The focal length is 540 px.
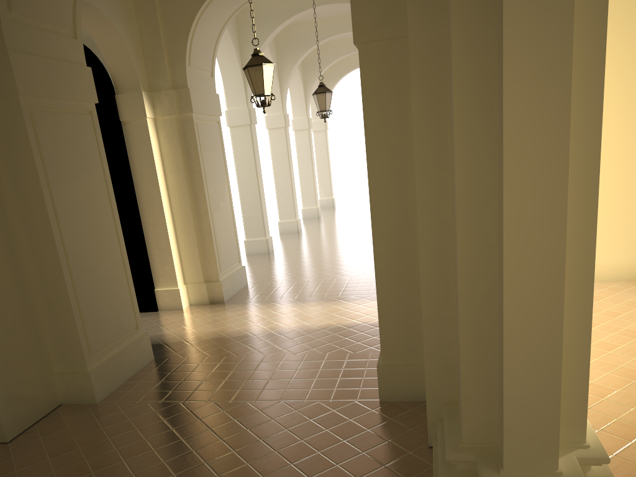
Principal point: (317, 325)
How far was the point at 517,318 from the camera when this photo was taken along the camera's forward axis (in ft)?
11.0

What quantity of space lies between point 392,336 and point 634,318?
4.07 metres

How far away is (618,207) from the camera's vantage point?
9.04 metres

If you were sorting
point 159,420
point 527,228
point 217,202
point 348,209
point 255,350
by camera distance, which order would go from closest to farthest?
1. point 527,228
2. point 159,420
3. point 255,350
4. point 217,202
5. point 348,209

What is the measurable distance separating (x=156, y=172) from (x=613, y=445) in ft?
28.0

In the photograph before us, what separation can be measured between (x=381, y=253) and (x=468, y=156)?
2125mm

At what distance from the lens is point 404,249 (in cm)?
546

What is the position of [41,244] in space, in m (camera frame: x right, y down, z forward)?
(-3.17, -0.93, 6.24)

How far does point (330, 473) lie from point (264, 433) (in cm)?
107

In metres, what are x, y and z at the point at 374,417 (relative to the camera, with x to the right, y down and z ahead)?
(0.59, 0.96, 5.67)

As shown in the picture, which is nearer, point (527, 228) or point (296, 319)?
point (527, 228)

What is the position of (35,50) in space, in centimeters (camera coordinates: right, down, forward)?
(-311, -302, 599)

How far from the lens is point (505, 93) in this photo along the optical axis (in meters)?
2.98

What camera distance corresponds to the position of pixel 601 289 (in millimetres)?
9067

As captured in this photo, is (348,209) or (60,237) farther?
(348,209)

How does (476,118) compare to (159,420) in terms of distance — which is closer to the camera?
(476,118)

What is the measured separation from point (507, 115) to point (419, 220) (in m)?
1.41

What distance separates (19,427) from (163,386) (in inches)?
66.0

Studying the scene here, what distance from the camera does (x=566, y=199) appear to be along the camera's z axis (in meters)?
3.09

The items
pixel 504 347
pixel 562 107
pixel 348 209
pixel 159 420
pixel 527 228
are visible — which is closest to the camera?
pixel 562 107

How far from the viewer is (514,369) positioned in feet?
11.4

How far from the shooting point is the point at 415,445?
506cm

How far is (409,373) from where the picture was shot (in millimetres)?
5821
